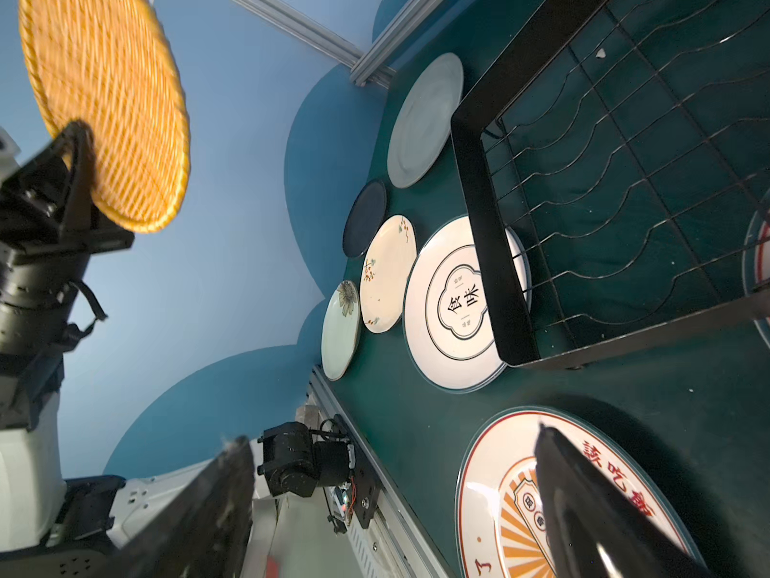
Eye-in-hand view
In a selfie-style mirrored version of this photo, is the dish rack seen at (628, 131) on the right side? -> no
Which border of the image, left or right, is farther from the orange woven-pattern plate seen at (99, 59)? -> right
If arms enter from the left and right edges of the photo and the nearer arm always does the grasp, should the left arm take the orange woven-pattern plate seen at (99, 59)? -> yes
